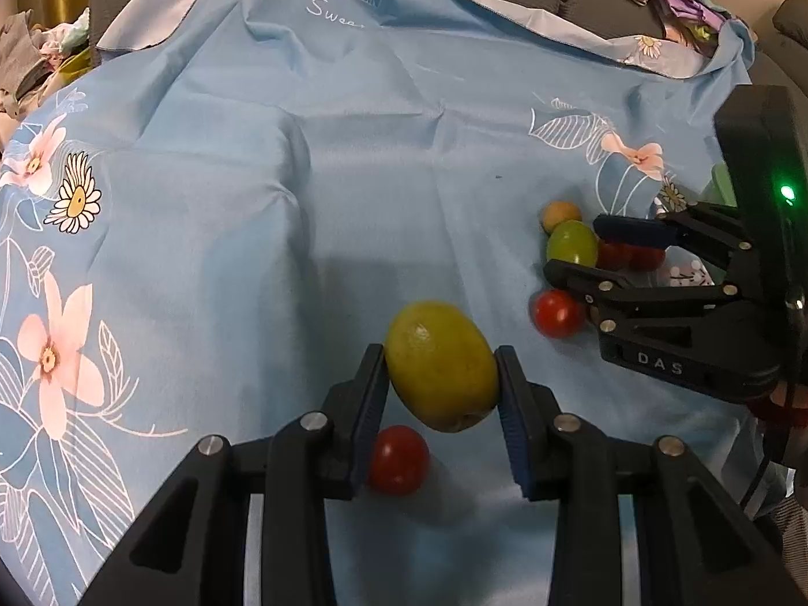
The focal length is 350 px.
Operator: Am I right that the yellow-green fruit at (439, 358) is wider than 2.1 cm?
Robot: yes
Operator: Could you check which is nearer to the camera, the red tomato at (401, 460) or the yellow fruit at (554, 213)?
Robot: the red tomato
